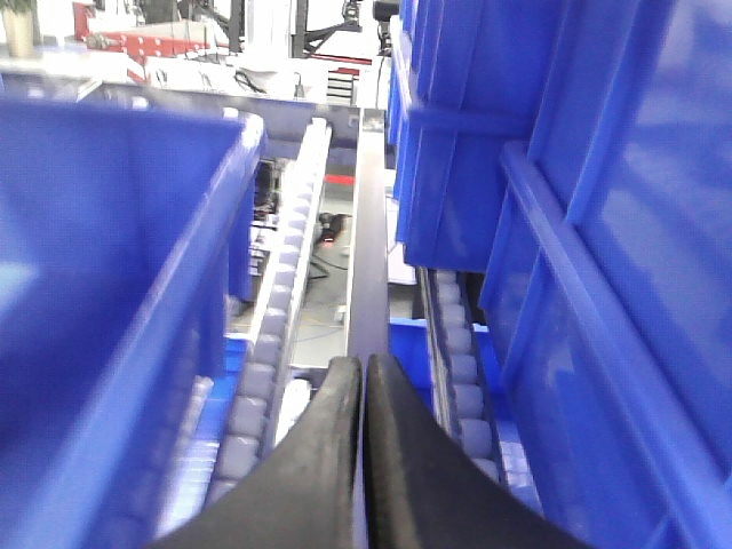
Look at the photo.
(1) Camera distance of the surface at 471,434? (in cm)
Solution: 43.2 centimeters
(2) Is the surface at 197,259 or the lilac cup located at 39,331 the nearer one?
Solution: I can't answer that: there isn't a lilac cup in the photo.
(3) Where in the image can you see a roller track?
Solution: 275,344
(4) distance the surface at 506,285 and the surface at 458,204
(in cm)
Solution: 9.6 centimeters
